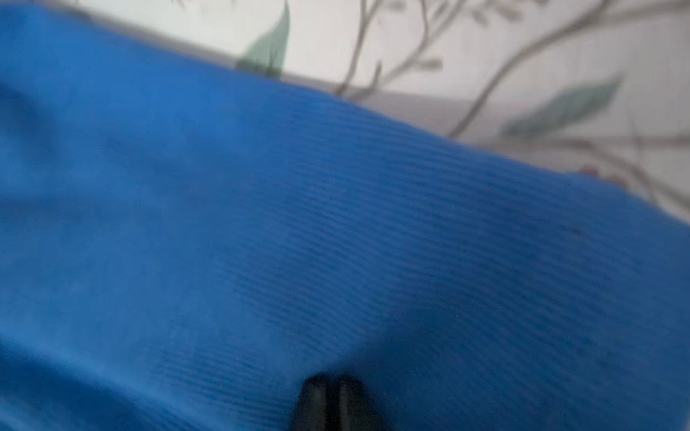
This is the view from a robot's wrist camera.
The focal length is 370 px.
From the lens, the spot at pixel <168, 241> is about 9.8 centimeters away.
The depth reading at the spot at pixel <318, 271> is 9.3 centimeters.
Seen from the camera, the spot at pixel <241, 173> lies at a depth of 9.5 centimeters.
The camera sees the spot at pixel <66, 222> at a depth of 9.9 centimeters.
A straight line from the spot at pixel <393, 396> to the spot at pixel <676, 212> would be 7.8 centimeters long.
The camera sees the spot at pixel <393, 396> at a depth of 8.9 centimeters.
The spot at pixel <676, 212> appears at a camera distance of 8.9 centimeters.
